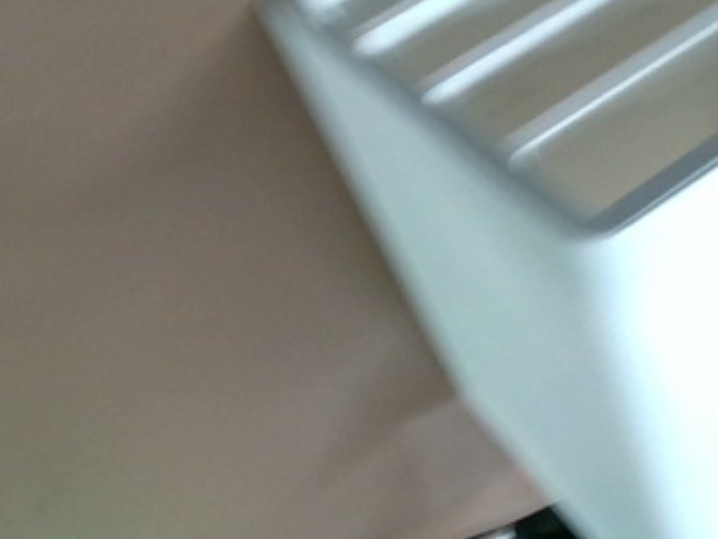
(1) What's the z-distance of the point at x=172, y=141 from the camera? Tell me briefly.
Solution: Roughly 51.7 cm.
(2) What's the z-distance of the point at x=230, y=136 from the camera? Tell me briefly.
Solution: Roughly 53.1 cm.
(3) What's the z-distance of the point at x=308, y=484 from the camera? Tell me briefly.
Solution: Roughly 70.4 cm.
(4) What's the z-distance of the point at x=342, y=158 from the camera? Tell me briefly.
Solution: Roughly 56.6 cm.
